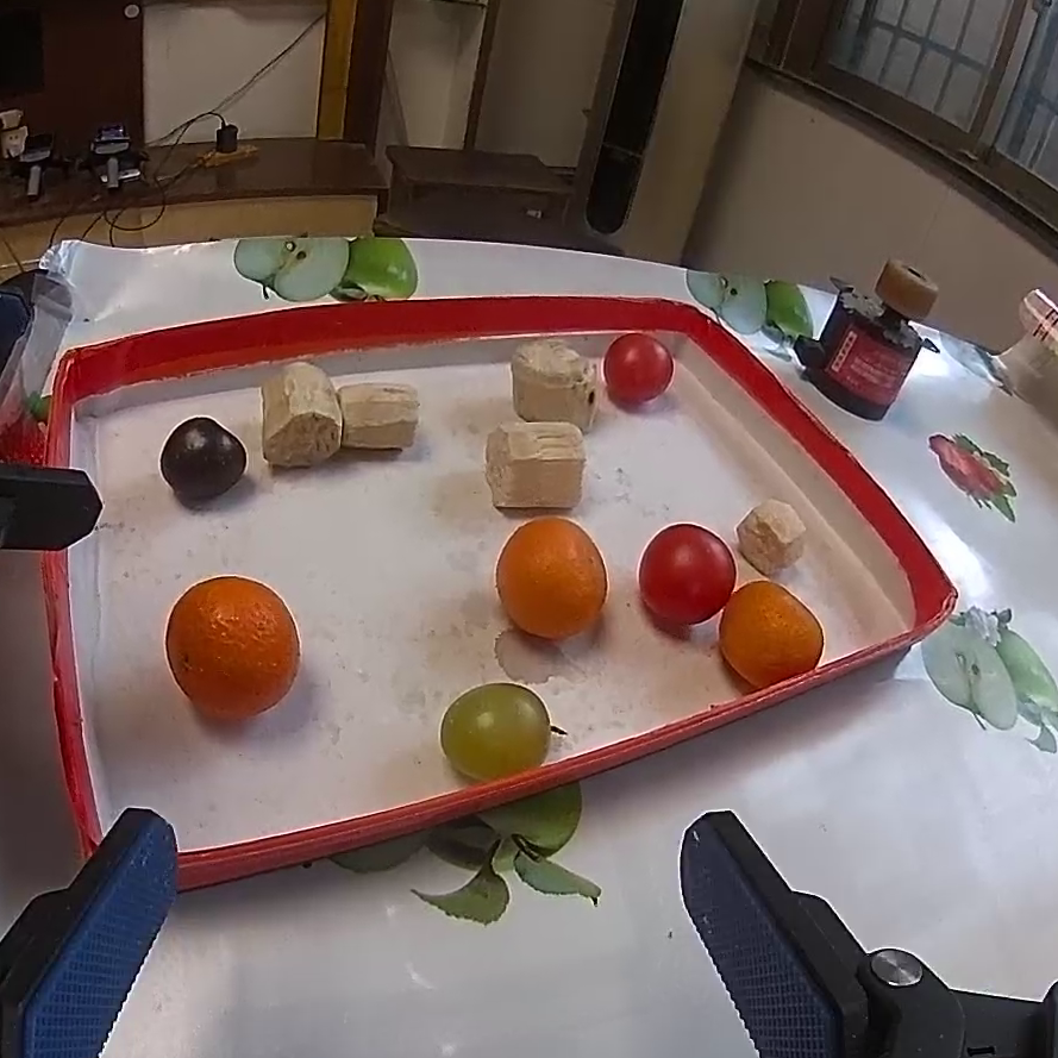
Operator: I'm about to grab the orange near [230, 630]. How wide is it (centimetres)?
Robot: 3.3 cm
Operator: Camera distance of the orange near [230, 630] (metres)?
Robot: 0.173 m
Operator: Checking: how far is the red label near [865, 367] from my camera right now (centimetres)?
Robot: 33.8 cm
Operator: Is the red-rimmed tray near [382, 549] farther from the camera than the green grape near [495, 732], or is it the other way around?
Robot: The red-rimmed tray
